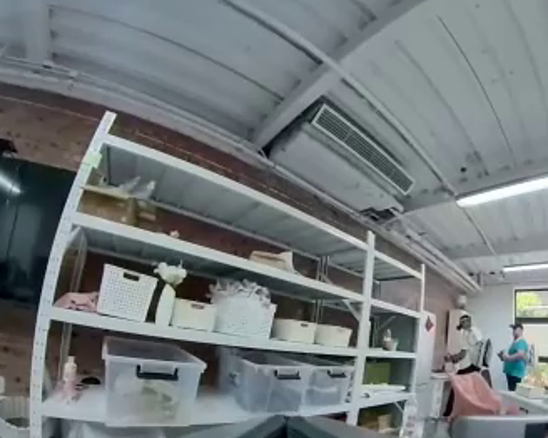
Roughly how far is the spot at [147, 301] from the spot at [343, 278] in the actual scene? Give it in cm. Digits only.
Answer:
211.9
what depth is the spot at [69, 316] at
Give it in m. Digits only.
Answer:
0.841
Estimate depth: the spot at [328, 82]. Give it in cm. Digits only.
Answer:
174.0
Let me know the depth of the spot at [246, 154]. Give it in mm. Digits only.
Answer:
2313
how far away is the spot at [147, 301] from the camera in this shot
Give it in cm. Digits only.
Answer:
106.6
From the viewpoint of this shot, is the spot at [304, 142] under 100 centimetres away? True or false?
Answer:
false
